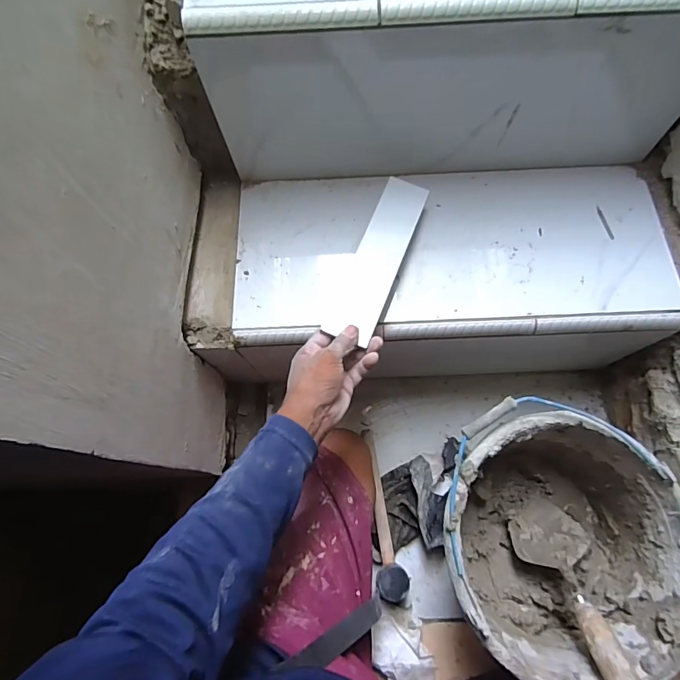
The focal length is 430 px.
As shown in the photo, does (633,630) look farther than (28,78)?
Yes

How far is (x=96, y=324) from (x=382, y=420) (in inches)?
19.33

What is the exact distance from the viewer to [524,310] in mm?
558

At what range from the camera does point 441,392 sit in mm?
762

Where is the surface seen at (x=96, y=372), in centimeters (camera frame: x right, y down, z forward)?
(-21.4, 2.8, 38.7)

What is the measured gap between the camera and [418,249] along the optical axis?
0.60 meters

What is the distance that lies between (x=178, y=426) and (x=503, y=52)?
0.71 m

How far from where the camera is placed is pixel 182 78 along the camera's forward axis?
509 millimetres

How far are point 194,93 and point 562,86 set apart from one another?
540mm

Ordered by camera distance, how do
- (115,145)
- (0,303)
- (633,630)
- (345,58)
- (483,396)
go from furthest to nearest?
(483,396) > (345,58) > (633,630) > (115,145) > (0,303)

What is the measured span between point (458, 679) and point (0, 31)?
2.865 feet

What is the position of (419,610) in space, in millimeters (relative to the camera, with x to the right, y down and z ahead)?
(124, 412, 664)

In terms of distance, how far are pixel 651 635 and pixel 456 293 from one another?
45.9 cm

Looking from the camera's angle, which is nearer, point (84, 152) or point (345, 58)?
point (84, 152)

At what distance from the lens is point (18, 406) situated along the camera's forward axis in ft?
0.97

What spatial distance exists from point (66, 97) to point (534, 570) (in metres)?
0.75

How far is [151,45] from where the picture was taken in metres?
0.48

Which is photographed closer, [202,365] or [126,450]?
[126,450]

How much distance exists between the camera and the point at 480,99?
66.1 cm

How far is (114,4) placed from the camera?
0.42 m

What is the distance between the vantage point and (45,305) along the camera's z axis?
0.33 metres

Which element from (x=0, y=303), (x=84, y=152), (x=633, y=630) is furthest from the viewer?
(x=633, y=630)

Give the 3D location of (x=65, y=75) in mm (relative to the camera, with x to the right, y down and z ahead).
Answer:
(-224, -218, 352)
